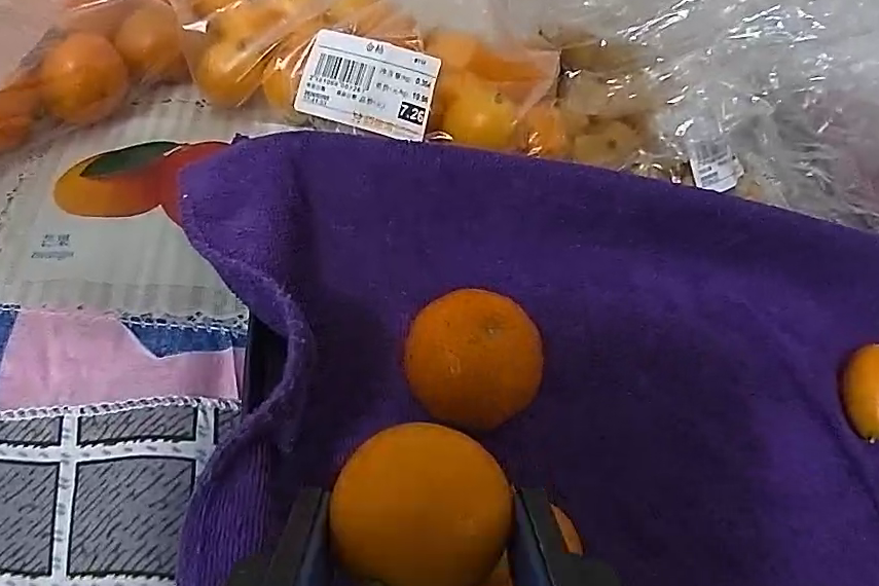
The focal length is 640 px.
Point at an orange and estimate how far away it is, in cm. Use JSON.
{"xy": [422, 501], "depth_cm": 10.3}
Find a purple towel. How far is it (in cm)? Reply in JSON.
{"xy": [685, 427], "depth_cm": 20.8}
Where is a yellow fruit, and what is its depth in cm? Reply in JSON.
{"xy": [873, 379], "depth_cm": 21.4}
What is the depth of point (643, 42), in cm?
25.2
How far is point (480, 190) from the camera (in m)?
0.213
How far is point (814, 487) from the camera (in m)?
0.206
